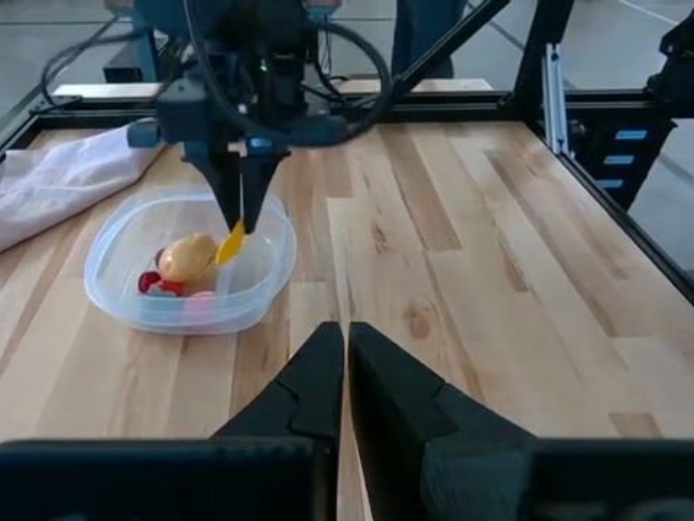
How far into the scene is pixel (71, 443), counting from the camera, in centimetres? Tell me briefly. In camera coordinates, pixel (71, 443) has a depth of 3.3 centimetres.
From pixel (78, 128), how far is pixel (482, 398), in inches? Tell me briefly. From pixel (78, 128) to pixel (482, 398) it is 26.0 inches.
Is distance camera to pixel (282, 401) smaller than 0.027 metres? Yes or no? no
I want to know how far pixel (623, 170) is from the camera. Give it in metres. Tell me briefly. Along the camera's viewing axis, pixel (623, 170) is 0.810 metres out.
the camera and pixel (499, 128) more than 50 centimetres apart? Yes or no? yes
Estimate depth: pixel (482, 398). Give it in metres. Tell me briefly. Pixel (482, 398) lies at roughly 0.352 metres from the camera.
